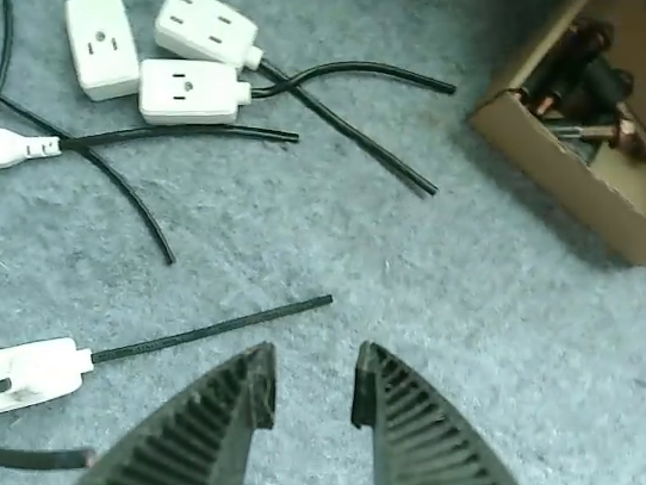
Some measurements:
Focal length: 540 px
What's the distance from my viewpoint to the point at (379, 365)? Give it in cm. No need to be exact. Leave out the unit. 12
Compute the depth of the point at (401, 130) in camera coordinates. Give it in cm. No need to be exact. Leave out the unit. 32
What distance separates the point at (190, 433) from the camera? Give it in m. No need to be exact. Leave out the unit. 0.10
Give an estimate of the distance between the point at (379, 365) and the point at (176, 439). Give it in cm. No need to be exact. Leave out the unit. 5
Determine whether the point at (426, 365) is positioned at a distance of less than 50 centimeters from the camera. Yes.
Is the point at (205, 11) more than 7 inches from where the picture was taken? Yes.
